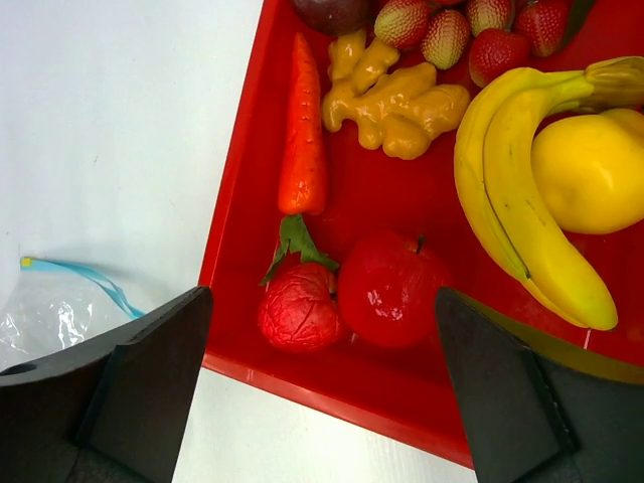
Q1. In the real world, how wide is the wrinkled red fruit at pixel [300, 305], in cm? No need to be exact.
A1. About 6 cm, judging by the image.

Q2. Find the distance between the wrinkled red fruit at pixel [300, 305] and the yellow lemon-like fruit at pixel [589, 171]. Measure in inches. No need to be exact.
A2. Roughly 8 in in a straight line.

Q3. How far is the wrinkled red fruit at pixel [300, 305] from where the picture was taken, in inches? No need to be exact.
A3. It's about 11 in away.

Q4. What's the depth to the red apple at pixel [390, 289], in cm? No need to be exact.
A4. Maybe 26 cm.

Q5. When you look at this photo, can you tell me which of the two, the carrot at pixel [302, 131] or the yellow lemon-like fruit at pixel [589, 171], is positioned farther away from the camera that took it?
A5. The carrot is the more distant one.

